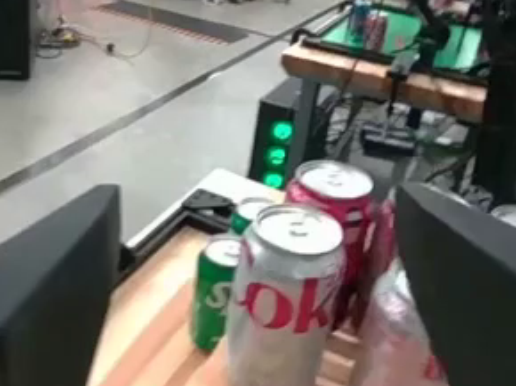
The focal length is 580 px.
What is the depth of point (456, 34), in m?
2.010
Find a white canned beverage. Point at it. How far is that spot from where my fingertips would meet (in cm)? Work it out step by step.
Where the fingertips would meet: pixel (263, 212), depth ≈ 11.0 cm
White canned beverage: pixel (290, 260), depth ≈ 33.0 cm
Ahead = object depth - fingertip depth = 33.0 - 11.0 = 22.0 cm
Right of the fingertips ≈ 3.6 cm
Down from the fingertips ≈ 6.6 cm
Distance = √(ahead² + right² + down²) = √(22.0² + 3.6² + 6.6²) = 23.2 cm
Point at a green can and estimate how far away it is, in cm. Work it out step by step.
Location: (216, 273)
Edge pixels: (201, 348), (223, 234)
Size in the image = √((223 - 201)² + (348 - 234)²) = 116 px
Physical size ≈ 12.7 cm
Distance from the camera = focal length × physical size / size in the image = 580 × 12.7 / 116 = 63.5 cm
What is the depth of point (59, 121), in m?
3.070
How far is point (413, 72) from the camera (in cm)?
173.2
